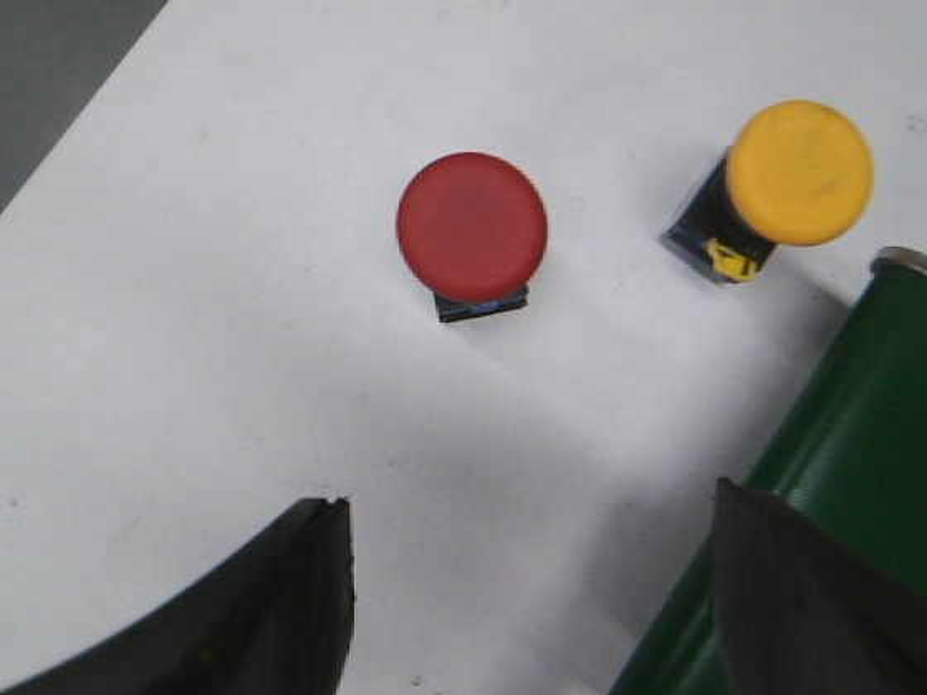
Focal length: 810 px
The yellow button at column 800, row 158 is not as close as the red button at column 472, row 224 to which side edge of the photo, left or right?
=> left
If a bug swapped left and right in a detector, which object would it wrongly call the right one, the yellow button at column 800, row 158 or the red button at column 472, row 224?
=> the red button
